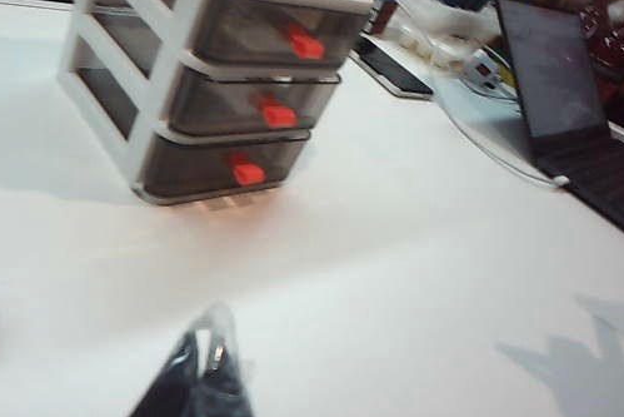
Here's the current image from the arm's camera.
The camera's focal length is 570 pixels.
(1) If we only count the gripper's forward direction, how far is the drawer seen at [211, 105] from the fingertips, in centimetres? Number only.
Solution: 24
